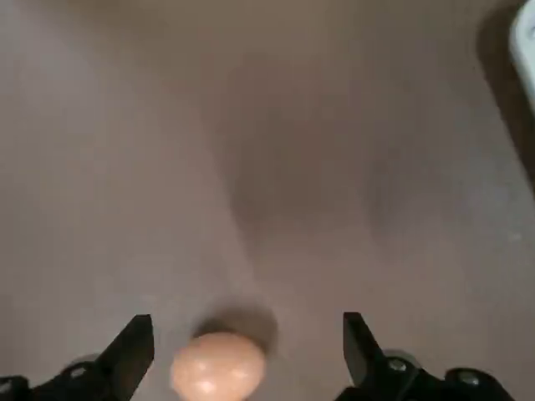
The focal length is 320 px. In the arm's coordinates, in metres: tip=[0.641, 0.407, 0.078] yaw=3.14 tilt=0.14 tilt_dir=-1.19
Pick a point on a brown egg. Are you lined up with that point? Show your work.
Brown egg: at (221, 365)
Going straight down, the gripper lands at: (261, 282)
Error right in the picture ≈ -0.022 m
Error up in the picture ≈ -0.042 m
Picture right, in the arm's axes = (cos(yaw), sin(yaw)) = (cos(3.14), sin(3.14)) = (-1.000, 0.002)
Picture up, in the arm's axes = (-sin(yaw), cos(yaw)) = (-0.002, -1.000)
Move = error right · picture right + error up · picture up = -0.022 · (-1.000, 0.002) + (-0.042) · (-0.002, -1.000) = (0.022, 0.042) m
Goal = tip + move = (0.641, 0.407) + (0.022, 0.042) = (0.663, 0.449) m
Distance to move = √(0.022² + 0.042²) = 0.047 m
Lined up (within 0.02 m)? 0.047 ≥ 0.02, so no
